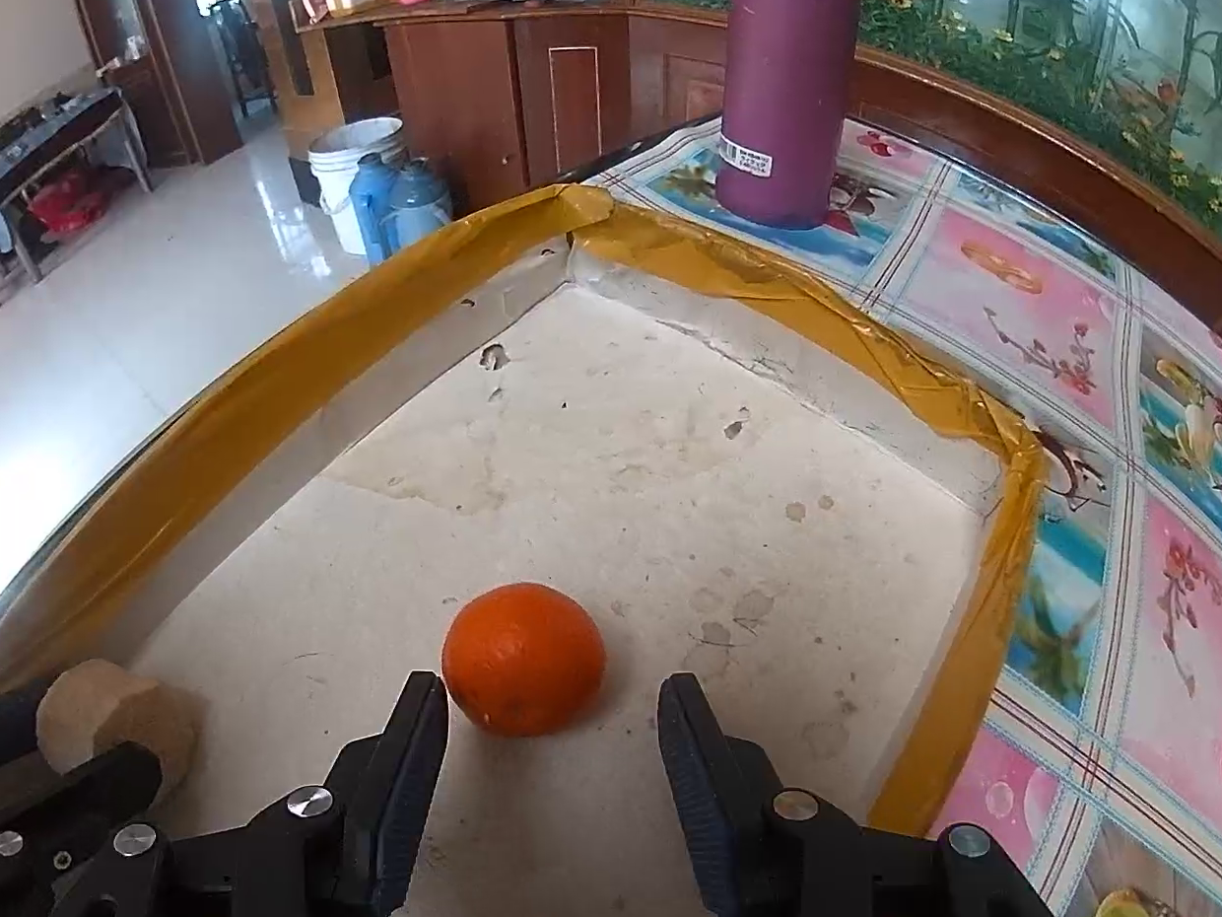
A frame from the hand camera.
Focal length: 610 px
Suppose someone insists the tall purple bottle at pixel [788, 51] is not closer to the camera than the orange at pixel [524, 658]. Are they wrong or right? right
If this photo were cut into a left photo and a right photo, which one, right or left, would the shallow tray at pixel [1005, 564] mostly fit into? right
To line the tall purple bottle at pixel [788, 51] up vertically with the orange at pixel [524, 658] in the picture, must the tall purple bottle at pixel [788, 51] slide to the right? no
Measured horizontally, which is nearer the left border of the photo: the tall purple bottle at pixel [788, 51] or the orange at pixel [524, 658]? the orange
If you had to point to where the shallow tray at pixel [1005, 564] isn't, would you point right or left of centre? left
